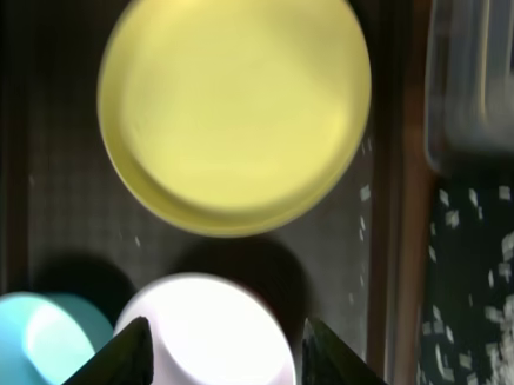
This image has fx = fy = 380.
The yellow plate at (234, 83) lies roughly 21.2 centimeters from the fingertips.
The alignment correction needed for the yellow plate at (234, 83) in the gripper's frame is 0.7 centimeters to the right and 4.1 centimeters up.
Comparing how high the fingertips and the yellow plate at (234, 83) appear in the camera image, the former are lower.
